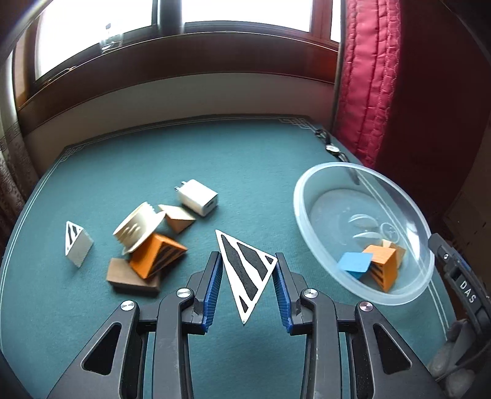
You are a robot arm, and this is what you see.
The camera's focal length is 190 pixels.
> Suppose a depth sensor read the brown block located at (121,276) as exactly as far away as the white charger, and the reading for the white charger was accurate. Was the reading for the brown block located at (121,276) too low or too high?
too high
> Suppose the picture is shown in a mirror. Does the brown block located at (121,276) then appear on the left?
no
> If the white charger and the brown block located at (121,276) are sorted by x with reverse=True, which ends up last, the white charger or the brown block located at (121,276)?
the brown block
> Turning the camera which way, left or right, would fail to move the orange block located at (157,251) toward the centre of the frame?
right
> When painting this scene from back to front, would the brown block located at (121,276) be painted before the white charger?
no
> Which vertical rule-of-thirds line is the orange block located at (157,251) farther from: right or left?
right
